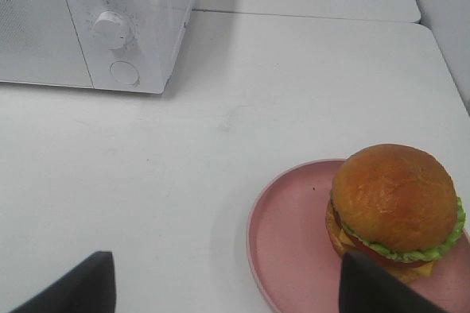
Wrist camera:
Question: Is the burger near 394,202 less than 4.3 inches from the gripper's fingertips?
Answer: No

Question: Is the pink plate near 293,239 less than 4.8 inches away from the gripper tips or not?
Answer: No

